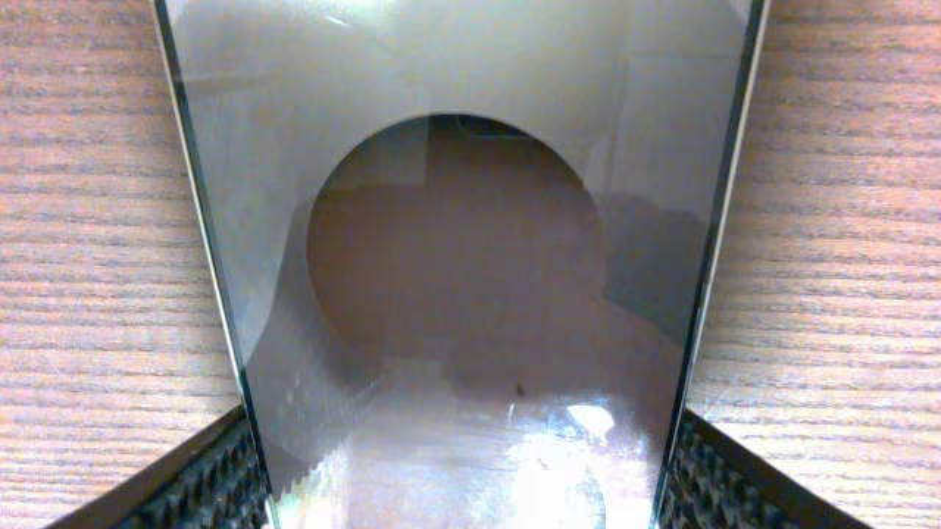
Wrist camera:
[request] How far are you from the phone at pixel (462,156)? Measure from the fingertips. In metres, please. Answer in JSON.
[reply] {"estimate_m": 0.055}
